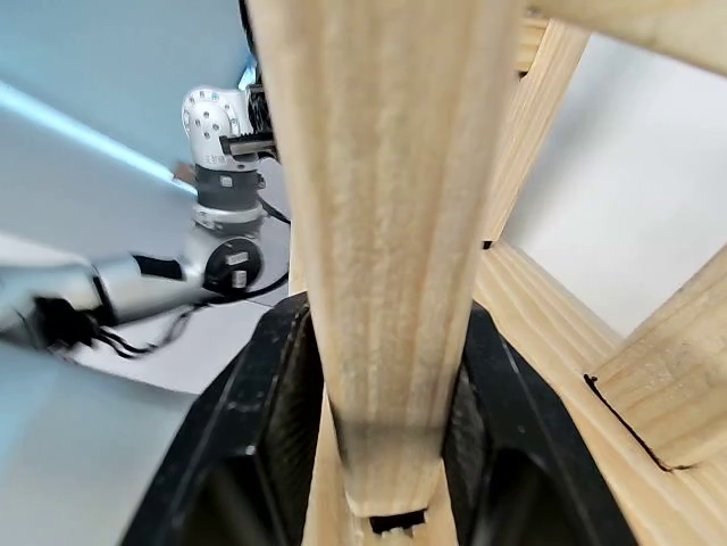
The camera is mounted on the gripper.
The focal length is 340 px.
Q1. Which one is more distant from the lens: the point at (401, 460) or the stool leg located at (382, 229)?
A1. The point at (401, 460) lies farther out.

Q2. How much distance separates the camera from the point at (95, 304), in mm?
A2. Depth: 320 millimeters.

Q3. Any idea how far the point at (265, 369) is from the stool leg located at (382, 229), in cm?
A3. Around 3.3 centimeters, point to point.

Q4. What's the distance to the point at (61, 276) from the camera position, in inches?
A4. Close to 12.2 inches.

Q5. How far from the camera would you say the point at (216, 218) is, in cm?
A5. 36.2 centimeters.

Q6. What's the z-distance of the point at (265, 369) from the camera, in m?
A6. About 0.061 meters from the camera.

